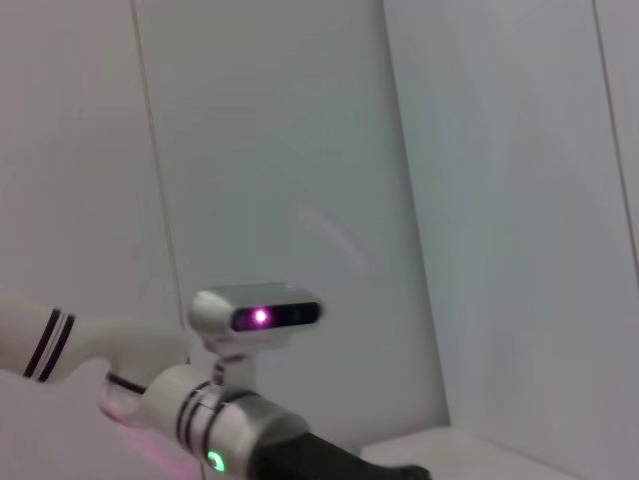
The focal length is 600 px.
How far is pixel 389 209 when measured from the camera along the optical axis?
0.891m

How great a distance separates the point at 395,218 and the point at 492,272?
0.182 m

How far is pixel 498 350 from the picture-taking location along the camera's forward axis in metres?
0.781

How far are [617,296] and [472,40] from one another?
0.345 metres

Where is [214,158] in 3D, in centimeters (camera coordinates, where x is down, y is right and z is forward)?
(-11.2, -15.0, 81.1)

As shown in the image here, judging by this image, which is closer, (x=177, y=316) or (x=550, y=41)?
(x=550, y=41)

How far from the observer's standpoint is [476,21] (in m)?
0.728

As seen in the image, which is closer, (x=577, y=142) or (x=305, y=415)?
(x=577, y=142)

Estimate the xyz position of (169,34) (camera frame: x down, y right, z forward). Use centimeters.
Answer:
(-26.9, -20.4, 79.0)

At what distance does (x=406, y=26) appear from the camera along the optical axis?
2.801 ft

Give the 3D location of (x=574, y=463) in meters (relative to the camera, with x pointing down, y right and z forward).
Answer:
(0.251, 0.281, 0.692)

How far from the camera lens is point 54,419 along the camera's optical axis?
2.511 feet

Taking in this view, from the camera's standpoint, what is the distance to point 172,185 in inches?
31.30

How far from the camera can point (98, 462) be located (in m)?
0.778

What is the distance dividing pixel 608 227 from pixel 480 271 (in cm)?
21.0

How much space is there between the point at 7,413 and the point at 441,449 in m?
0.555

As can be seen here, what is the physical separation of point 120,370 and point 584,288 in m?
0.464

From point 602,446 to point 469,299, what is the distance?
24.0 cm

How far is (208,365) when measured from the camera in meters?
0.810

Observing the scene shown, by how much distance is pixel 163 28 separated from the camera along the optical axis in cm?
78.8
